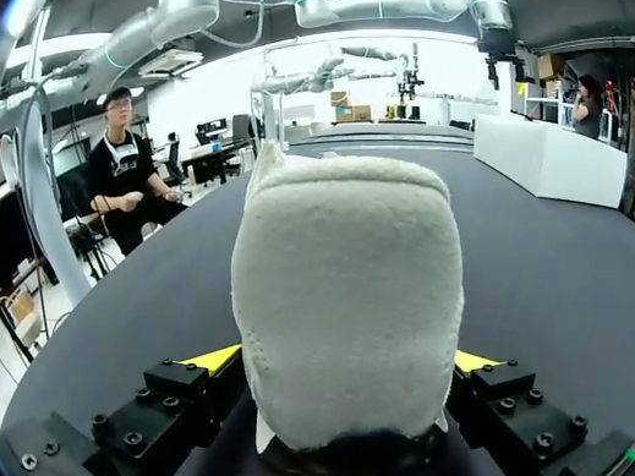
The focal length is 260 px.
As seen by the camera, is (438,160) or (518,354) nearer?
(518,354)

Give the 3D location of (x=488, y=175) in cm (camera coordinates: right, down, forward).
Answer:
(37.9, -14.9, 47.3)

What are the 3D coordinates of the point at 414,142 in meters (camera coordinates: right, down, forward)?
(0.430, -0.444, 1.057)

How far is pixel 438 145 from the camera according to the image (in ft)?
3.240

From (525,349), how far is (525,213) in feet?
0.882

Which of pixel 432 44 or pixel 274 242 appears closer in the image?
pixel 274 242

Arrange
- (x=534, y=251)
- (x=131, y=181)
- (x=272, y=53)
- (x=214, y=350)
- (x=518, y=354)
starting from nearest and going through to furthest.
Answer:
1. (x=518, y=354)
2. (x=214, y=350)
3. (x=534, y=251)
4. (x=131, y=181)
5. (x=272, y=53)

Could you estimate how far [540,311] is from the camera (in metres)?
0.136

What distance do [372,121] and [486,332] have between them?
4486 mm

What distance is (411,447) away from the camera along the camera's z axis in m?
0.053

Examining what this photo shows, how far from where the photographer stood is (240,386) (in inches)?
3.78

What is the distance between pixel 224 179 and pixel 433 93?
3270mm

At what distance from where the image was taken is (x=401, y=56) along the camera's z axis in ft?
4.195

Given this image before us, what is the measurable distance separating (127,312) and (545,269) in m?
0.419

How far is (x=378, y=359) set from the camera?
0.180 ft

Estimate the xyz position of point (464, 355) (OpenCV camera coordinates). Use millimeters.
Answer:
(59, 47, 84)

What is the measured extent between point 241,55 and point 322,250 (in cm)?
572.3

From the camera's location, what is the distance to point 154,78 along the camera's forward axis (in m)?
4.116

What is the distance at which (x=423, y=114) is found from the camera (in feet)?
11.363

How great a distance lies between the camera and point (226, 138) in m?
4.760

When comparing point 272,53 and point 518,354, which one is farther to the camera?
point 272,53

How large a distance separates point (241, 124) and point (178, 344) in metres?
2.385

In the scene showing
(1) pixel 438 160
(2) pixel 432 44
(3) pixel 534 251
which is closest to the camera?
(3) pixel 534 251
